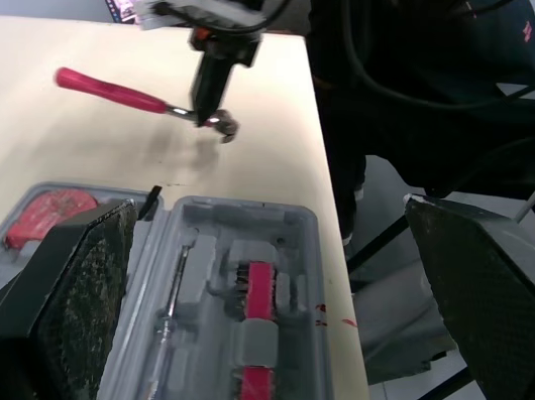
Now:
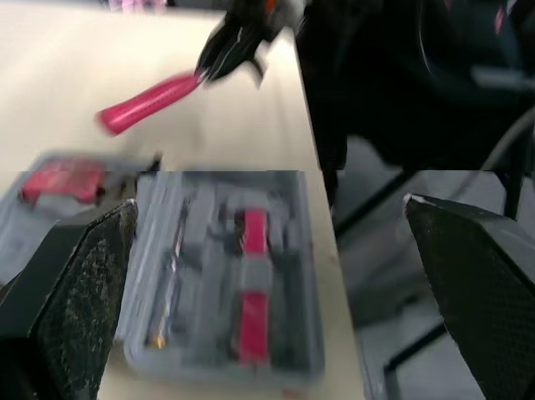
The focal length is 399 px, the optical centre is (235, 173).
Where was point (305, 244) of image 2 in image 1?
[316, 305]
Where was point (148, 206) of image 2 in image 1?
[142, 255]
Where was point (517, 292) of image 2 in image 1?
on the gripper
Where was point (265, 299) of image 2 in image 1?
[269, 374]
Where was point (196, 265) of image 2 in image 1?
[191, 328]
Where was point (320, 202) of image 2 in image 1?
[334, 249]
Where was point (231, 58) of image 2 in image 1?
moved
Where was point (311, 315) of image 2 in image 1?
[321, 397]
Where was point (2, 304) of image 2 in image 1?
on the gripper
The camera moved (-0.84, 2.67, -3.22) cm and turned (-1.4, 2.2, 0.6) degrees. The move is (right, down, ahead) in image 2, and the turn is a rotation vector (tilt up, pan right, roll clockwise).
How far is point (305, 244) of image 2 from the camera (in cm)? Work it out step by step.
In image 1: (316, 305)
Lens distortion: small
With the camera's turn undone = (316, 305) rotated by (1.4, -2.2, -0.6) degrees = (301, 293)
Disparity in y = 293 − 244 = 49 px
Pixels from centre = 293 − 173 = 120 px
Depth = (focal length × move down − pixels from centre × move ahead) / disparity = (399 × 2.67 − 120 × (-3.22)) / 49 = (1065.33 − (-386.4)) / 49 = 1451.73 / 49 = 29.6 cm
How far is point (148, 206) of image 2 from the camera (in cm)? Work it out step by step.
In image 1: (142, 255)
Lens distortion: small
With the camera's turn undone = (142, 255) rotated by (1.4, -2.2, -0.6) degrees = (127, 247)
Disparity in y = 247 − 206 = 41 px
Pixels from centre = 247 − 173 = 74 px
Depth = (focal length × move down − pixels from centre × move ahead) / disparity = (399 × 2.67 − 74 × (-3.22)) / 41 = (1065.33 − (-238.28)) / 41 = 1303.61 / 41 = 31.8 cm
